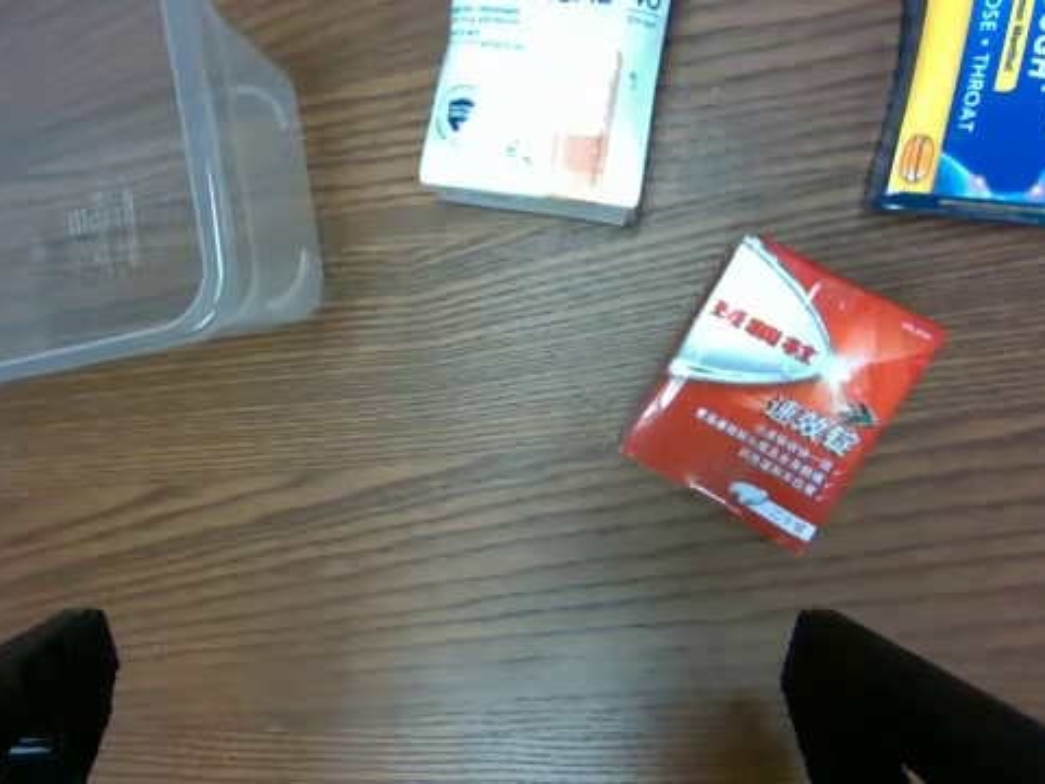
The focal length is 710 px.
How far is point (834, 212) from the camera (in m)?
0.255
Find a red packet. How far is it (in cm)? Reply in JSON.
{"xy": [802, 360], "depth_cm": 23.4}
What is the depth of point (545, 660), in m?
0.295
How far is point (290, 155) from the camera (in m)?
0.288
